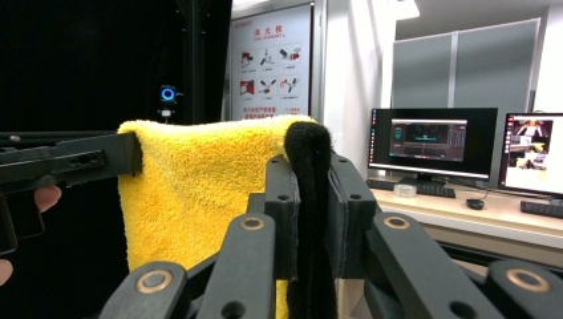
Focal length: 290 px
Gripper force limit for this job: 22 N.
- How far off is pixel (x=474, y=219) from whoever took this picture? (Unit: centimetres) Answer in JSON.
- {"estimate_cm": 112}
- Please verify whether the lens is less than 200 centimetres from pixel (x=493, y=92). Answer in JSON.
- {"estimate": true}
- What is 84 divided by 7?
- It is 12.
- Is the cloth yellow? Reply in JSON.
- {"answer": "yes"}
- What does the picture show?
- A yellow cloth with a black edge is held between two grippers in a room with computer monitors on a desk.
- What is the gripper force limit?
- The gripper force limit is 22 N.
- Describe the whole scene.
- A dark gripper in the foreground holds the black edge of a fluffy yellow cloth, while another gripper-like device on the left holds the cloth's other side. Behind them are a dark curtain-like area, a sign with red pictures and Chinese text, and a light-coloured desk. Two monitors, keyboards and a mouse sit on the desk at the right.
